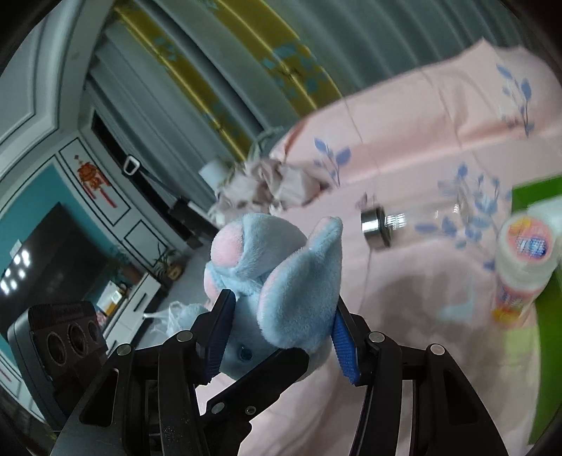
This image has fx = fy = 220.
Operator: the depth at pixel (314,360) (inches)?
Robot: About 3.9 inches.
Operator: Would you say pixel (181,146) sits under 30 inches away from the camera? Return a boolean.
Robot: false
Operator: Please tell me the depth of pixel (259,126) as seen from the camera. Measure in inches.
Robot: Maybe 38.5 inches.
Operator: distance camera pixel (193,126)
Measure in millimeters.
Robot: Roughly 1157 millimeters from the viewpoint.
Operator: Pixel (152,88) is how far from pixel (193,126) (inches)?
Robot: 18.1 inches
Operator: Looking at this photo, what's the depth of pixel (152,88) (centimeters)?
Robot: Somewhere near 100.7 centimeters.
